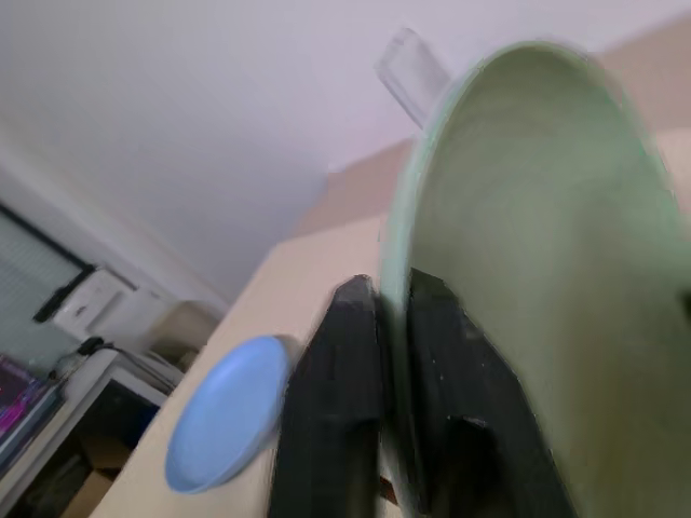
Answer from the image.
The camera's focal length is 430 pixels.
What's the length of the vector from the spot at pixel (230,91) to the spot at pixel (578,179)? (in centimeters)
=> 79.4 cm
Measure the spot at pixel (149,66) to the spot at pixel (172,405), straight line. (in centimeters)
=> 66.2 cm
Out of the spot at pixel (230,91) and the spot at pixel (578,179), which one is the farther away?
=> the spot at pixel (230,91)
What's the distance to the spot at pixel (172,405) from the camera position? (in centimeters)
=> 64.8 cm
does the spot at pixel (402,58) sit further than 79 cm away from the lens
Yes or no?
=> no
